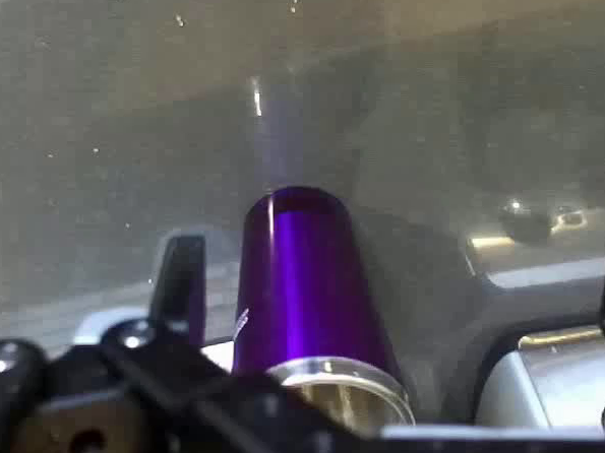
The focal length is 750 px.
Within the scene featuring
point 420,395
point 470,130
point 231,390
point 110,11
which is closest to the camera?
point 231,390

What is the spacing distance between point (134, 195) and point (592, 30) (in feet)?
0.891

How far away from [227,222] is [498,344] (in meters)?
0.206

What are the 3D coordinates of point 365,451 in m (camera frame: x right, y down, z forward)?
(0.007, 0.026, 0.087)

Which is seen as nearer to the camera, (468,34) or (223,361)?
(468,34)

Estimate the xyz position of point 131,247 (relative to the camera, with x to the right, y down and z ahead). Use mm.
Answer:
(-107, 13, 463)

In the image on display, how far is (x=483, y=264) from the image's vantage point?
48.5 cm

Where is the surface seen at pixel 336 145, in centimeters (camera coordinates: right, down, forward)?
(1.9, -4.7, 43.0)

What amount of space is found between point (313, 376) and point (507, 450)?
0.711ft

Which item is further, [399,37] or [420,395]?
[420,395]

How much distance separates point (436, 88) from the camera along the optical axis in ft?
1.351

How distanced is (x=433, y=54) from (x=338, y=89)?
5.5 centimetres

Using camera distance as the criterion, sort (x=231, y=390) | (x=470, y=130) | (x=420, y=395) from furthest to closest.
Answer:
(x=420, y=395) → (x=470, y=130) → (x=231, y=390)

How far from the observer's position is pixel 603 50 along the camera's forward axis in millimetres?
404

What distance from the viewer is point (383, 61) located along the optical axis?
0.402m

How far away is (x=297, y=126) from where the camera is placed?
0.421 metres

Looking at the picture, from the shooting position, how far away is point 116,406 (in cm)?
11.0

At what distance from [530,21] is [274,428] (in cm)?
35.3

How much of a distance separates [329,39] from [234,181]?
0.103 meters

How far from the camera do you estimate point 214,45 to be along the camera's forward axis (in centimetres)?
39.1

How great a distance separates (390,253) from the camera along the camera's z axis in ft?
1.561

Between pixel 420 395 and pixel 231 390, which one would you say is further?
pixel 420 395

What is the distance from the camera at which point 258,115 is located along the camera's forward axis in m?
0.416
